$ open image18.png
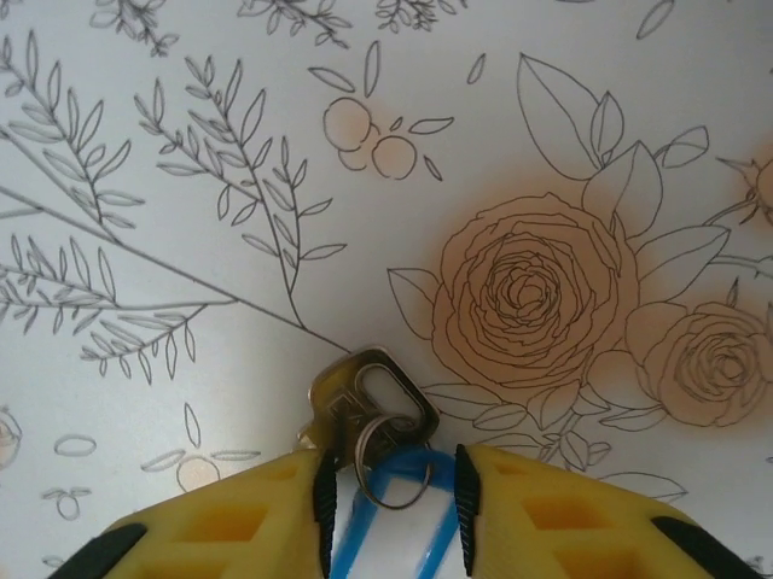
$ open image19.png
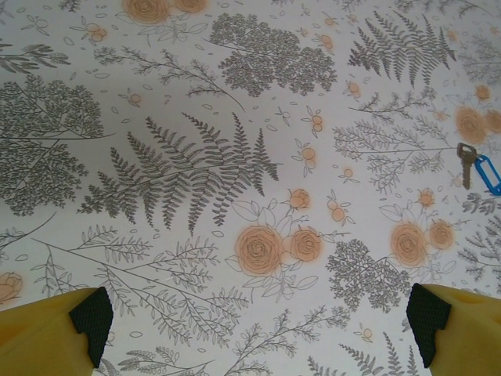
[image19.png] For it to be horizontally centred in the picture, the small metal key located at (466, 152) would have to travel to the left.
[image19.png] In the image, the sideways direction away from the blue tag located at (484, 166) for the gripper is left.
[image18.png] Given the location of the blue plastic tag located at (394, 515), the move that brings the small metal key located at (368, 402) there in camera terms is 0.2 inches to the right, 1.0 inches down and 0.2 inches forward.
